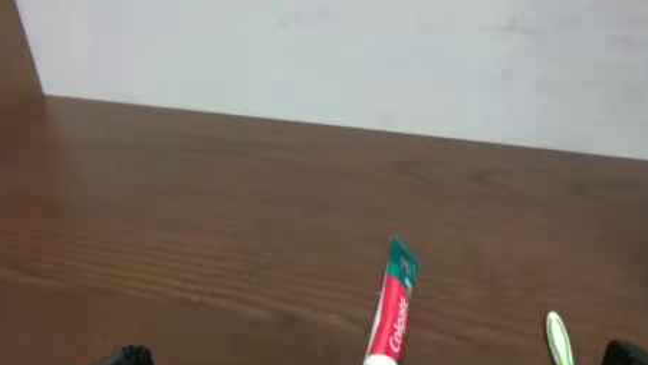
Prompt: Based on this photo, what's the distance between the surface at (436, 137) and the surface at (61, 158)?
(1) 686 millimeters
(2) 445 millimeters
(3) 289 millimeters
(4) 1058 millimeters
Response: 2

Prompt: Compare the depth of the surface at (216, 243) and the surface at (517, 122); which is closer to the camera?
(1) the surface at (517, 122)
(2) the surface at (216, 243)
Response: 2

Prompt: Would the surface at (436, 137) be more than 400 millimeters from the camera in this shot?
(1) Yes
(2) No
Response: 1

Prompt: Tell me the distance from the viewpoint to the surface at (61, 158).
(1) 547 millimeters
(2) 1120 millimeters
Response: 1

